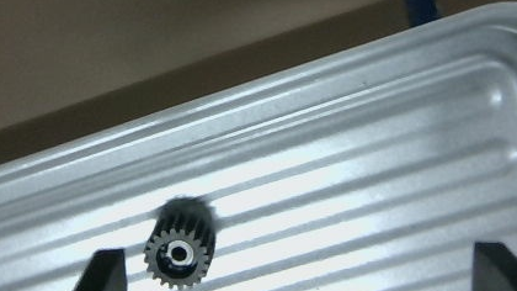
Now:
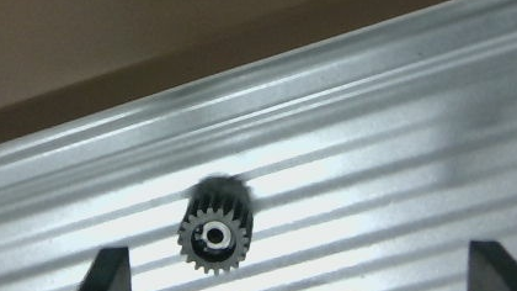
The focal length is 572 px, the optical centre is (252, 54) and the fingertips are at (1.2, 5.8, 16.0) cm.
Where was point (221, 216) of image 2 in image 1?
[183, 236]
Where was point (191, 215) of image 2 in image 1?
[156, 235]
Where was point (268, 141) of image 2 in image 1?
[227, 165]
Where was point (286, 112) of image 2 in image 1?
[243, 138]
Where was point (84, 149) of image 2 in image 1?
[59, 174]
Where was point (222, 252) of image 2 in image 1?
[185, 268]
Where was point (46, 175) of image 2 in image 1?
[23, 198]
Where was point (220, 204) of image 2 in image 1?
[183, 224]
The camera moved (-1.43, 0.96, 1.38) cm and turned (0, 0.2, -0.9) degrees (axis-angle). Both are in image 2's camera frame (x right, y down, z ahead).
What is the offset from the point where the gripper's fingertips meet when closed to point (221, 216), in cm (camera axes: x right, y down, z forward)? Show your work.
Same point in image 1: (183, 236)
Lens distortion: small
Without the rotation = (183, 236) rotated by (0, -0.2, 0.9) degrees = (178, 235)
Parallax in x = 178 - 221 = -43 px
Pixels from centre = 178 - 252 = -74 px
Depth = (focal length * move right - pixels from centre * move ahead) / parallax = (572 * (-1.43) - (-74) * 1.38) / (-43) = (-817.96 - (-102.12)) / (-43) = -715.84 / (-43) = 16.6 cm
Right of the camera = (x - centre x) * depth / focal length = (221 - 252) * 16.6 / 572 = -0.9 cm
Down from the camera = (y - centre y) * depth / focal length = (216 - 54) * 16.6 / 572 = 4.7 cm
From the fingertips = (right, down, depth) - fingertips = (-0.9, 4.7, 16.6) - (1.2, 5.8, 16.0) = (-2.1, -1.1, 0.6) cm
Between the fingers? maybe
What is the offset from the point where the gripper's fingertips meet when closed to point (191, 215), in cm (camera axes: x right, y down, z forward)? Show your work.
Same point in image 1: (156, 235)
Lens distortion: small
Without the rotation = (156, 235) rotated by (0, -0.2, 0.9) degrees = (151, 234)
Parallax in x = 151 - 191 = -40 px
Pixels from centre = 151 - 252 = -101 px
Depth = (focal length * move right - pixels from centre * move ahead) / parallax = (572 * (-1.43) - (-101) * 1.38) / (-40) = (-817.96 - (-139.38)) / (-40) = -678.58 / (-40) = 17.0 cm
Right of the camera = (x - centre x) * depth / focal length = (191 - 252) * 17.0 / 572 = -1.8 cm
Down from the camera = (y - centre y) * depth / focal length = (215 - 54) * 17.0 / 572 = 4.8 cm
From the fingertips = (right, down, depth) - fingertips = (-1.8, 4.8, 17.0) - (1.2, 5.8, 16.0) = (-3.0, -1.0, 1.0) cm
Between the fingers? maybe
